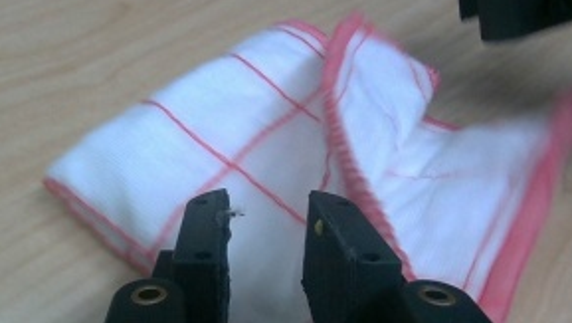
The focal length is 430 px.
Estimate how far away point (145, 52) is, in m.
0.21
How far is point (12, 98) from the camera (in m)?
0.18
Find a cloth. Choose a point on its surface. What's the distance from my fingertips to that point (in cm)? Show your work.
Where the fingertips would meet: pixel (264, 242), depth ≈ 11.4 cm
Cloth: pixel (274, 163), depth ≈ 15.4 cm
Forward = object depth - fingertip depth = 15.4 - 11.4 = 4.0 cm
Right of the fingertips ≈ 0.7 cm
Down from the fingertips ≈ -2.6 cm
Distance = sqrt(forward^2 + right^2 + down^2) = sqrt(4.0^2 + 0.7^2 + (-2.6)^2) = 4.8 cm
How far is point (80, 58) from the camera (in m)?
0.20
